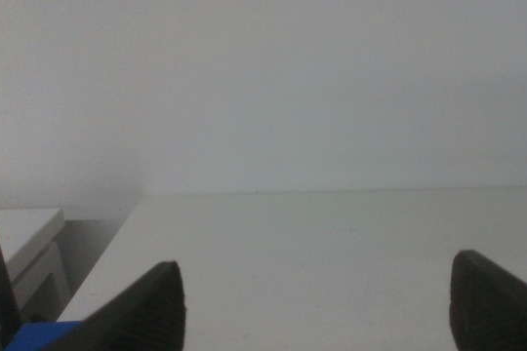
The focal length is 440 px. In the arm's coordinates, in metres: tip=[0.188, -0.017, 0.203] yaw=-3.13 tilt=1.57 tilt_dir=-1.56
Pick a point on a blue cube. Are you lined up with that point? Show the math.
Blue cube: pixel (38, 335)
Spot straight below the gripper: below the picture
Offset right in the picture ≈ -0.191 m
Offset up in the picture ≈ 0.150 m
Picture right, in the arm's axes = (cos(yaw), sin(yaw)) = (cos(-3.13), sin(-3.13)) = (-1.000, -0.012)
Picture up, in the arm's axes = (-sin(yaw), cos(yaw)) = (0.012, -1.000)
Move = offset right · picture right + offset up · picture up = -0.191 · (-1.000, -0.012) + 0.150 · (0.012, -1.000) = (0.193, -0.148) m
New position = tip + move = (0.188, -0.017) + (0.193, -0.148) = (0.381, -0.165) m
Length of the move = √(0.193² + (-0.148)²) = 0.243 m
Lined up (within 0.02 m)? 0.243 ≥ 0.02, so no
